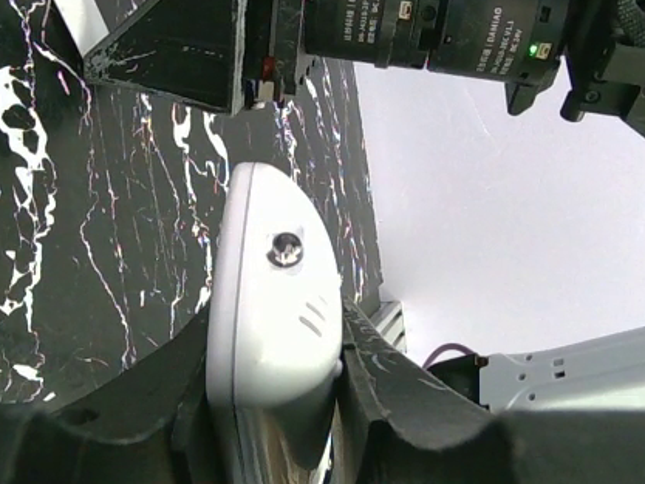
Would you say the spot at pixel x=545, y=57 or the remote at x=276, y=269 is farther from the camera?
the spot at pixel x=545, y=57
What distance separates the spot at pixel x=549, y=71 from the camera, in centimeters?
26.0 cm
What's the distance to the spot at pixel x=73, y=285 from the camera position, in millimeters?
266 mm
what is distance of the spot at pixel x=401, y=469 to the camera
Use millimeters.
56 mm
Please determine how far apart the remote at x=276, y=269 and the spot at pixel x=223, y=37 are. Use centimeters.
19.5 cm
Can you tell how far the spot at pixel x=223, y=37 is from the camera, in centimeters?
25.6 cm
